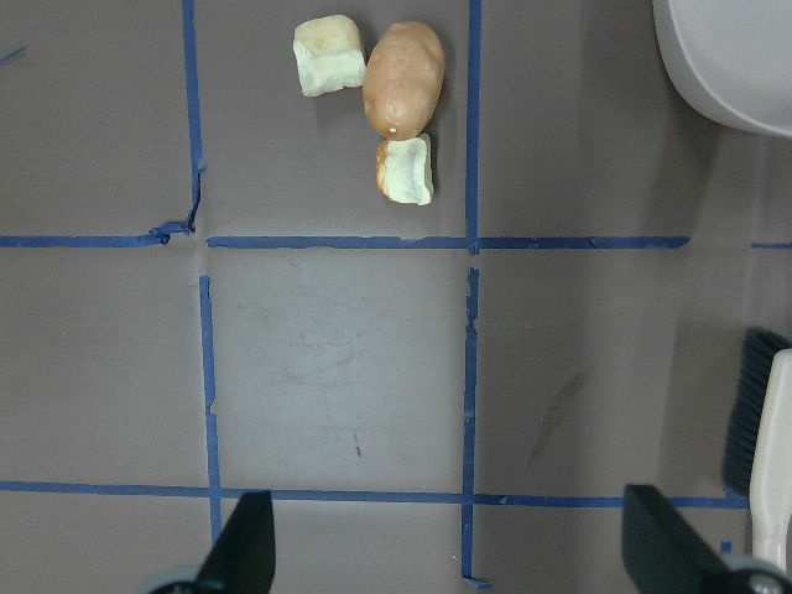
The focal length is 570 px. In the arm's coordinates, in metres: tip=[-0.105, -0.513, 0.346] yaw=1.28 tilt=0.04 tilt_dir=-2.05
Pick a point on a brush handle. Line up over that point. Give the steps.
Brush handle: at (771, 475)
Going straight down, the gripper lands at: (433, 321)
Gap right in the image ≈ 0.268 m
Gap up in the image ≈ -0.122 m
Image right, in the arm's axes = (cos(yaw), sin(yaw)) = (cos(1.28), sin(1.28)) = (0.287, 0.958)
Image up, in the arm's axes = (-sin(yaw), cos(yaw)) = (-0.958, 0.287)
Move = gap right * image right + gap up * image up = 0.268 * (0.287, 0.958) + (-0.122) * (-0.958, 0.287) = (0.194, 0.222) m
Target = tip + move = (-0.105, -0.513) + (0.194, 0.222) = (0.089, -0.291) m
Distance to move = sqrt(0.194^2 + 0.222^2) = 0.295 m
Lined up before the move (within 0.02 m)? 0.295 >= 0.02, so no
